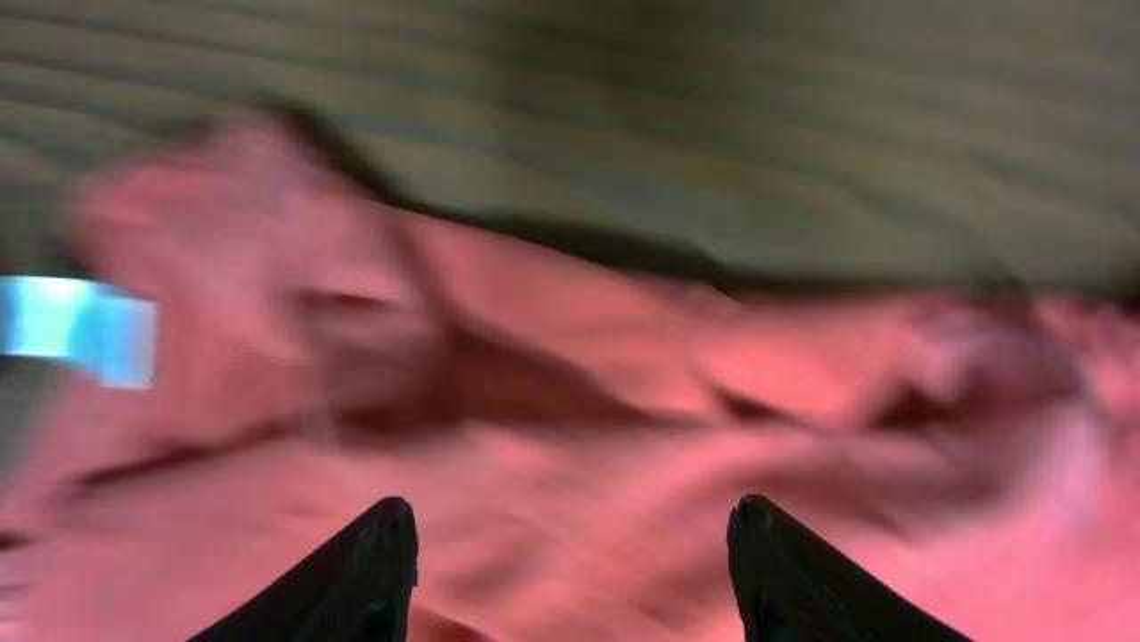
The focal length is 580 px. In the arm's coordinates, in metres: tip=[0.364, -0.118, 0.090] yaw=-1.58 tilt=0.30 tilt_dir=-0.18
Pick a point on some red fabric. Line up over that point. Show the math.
Red fabric: at (405, 357)
Going straight down, the gripper lands at: (555, 376)
Error right in the picture ≈ -0.049 m
Error up in the picture ≈ 0.007 m
Picture right, in the arm's axes = (cos(yaw), sin(yaw)) = (cos(-1.58), sin(-1.58)) = (-0.009, -1.000)
Picture up, in the arm's axes = (-sin(yaw), cos(yaw)) = (1.000, -0.009)
Move = error right × picture right + error up × picture up = -0.049 × (-0.009, -1.000) + 0.007 × (1.000, -0.009) = (0.007, 0.049) m
Goal = tip + move = (0.364, -0.118) + (0.007, 0.049) = (0.371, -0.069) m
Distance to move = √(0.007² + 0.049²) = 0.049 m
Lined up already (within 0.02 m)? 0.049 ≥ 0.02, so no
